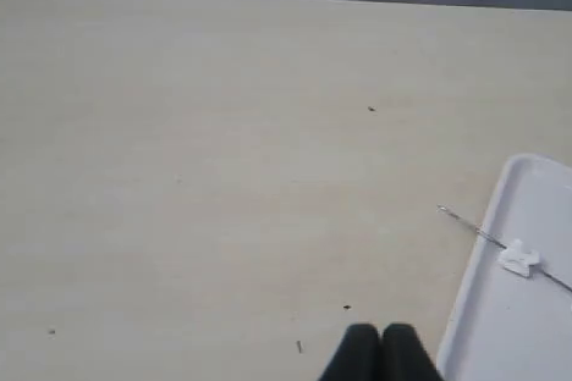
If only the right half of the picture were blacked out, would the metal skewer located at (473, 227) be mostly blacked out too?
Yes.
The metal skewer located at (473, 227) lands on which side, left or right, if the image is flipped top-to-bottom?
Right.
